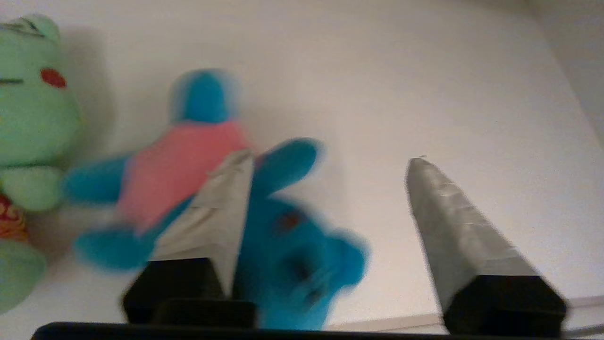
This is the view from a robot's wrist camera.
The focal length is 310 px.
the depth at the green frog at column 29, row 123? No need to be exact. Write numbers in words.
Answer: seventeen centimetres
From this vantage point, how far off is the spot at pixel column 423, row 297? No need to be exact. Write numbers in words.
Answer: twenty-seven centimetres
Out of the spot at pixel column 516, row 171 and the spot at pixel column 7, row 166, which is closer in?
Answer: the spot at pixel column 7, row 166
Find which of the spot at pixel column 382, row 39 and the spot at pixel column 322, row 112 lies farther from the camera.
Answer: the spot at pixel column 382, row 39
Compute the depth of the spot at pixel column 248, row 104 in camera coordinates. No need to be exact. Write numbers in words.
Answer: thirty centimetres
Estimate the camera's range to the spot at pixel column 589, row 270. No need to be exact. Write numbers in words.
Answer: thirty-four centimetres
